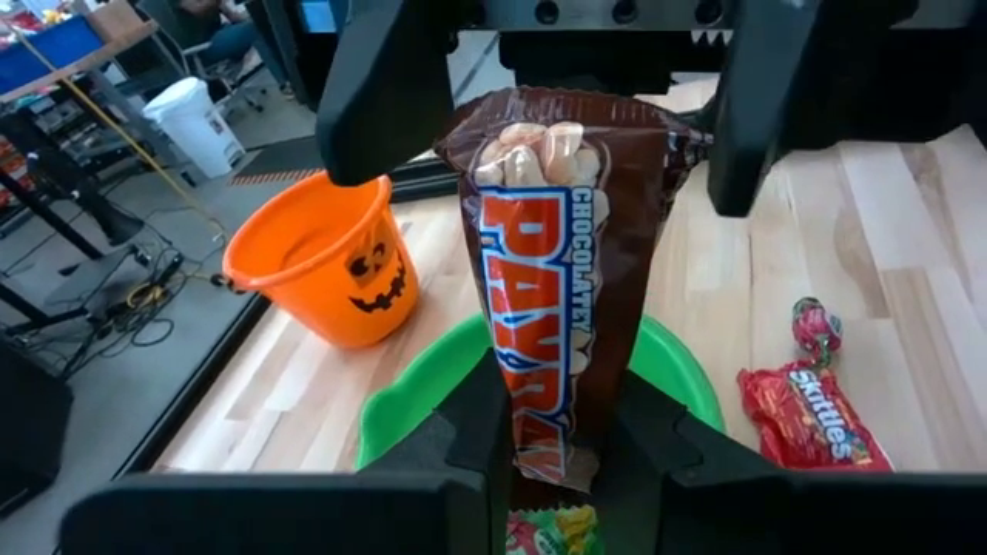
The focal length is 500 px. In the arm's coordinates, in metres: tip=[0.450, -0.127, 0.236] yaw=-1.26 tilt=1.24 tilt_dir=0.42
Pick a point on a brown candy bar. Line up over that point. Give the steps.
Brown candy bar: pixel (543, 262)
Going straight down, the gripper lands at: (544, 369)
Error right in the picture ≈ 0.009 m
Error up in the picture ≈ -0.014 m (measured in the arm's xy plane; from this camera angle, the point appears above the landing spot)
Picture right, in the arm's axes = (cos(yaw), sin(yaw)) = (cos(-1.26), sin(-1.26)) = (0.306, -0.952)
Picture up, in the arm's axes = (-sin(yaw), cos(yaw)) = (0.952, 0.306)
Move = error right × picture right + error up × picture up = 0.009 × (0.306, -0.952) + (-0.014) × (0.952, 0.306) = (-0.011, -0.013) m
New position = tip + move = (0.450, -0.127) + (-0.011, -0.013) = (0.439, -0.140) m
Distance to move = √((-0.011)² + (-0.013)²) = 0.017 m
Lined up before moving (within 0.02 m)? 0.017 < 0.02, so yes
